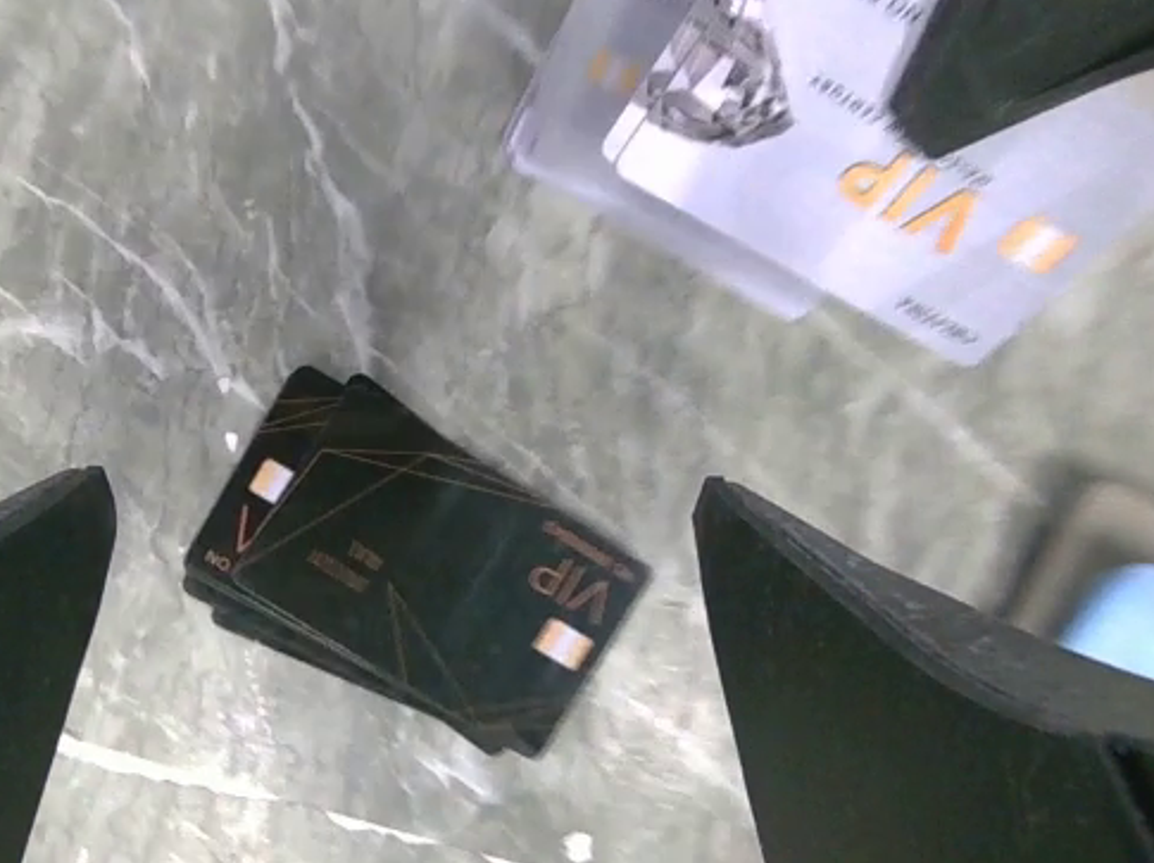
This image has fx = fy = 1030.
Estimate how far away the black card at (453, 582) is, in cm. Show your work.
True size ≈ 8.4 cm
Edges: (293, 477), (589, 672)
Size in pixels = sqrt((589 - 293)^2 + (672 - 477)^2) = 354 px
Distance from the camera = focal length * true size / size in pixels = 1030 * 8.4 / 354 = 24.4 cm
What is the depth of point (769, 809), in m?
0.116
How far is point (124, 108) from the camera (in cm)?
23.8
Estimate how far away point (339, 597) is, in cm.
23.8
